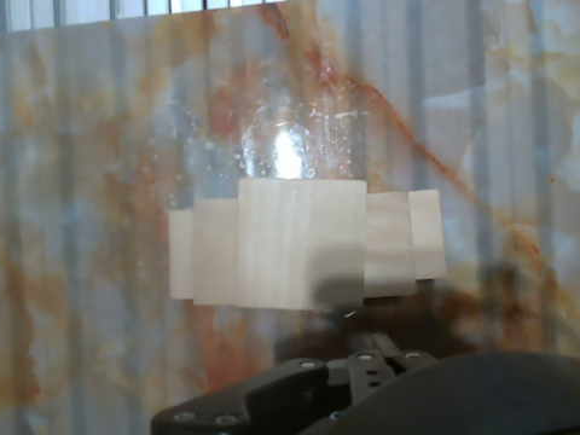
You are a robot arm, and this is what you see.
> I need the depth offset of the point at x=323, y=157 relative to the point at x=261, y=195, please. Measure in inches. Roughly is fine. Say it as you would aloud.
Seven inches
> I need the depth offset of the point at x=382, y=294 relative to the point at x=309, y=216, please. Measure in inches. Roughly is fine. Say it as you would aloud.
Two inches
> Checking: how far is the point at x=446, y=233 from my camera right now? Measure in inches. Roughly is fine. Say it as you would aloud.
Sixteen inches
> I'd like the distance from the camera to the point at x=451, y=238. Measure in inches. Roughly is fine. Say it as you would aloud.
Sixteen inches
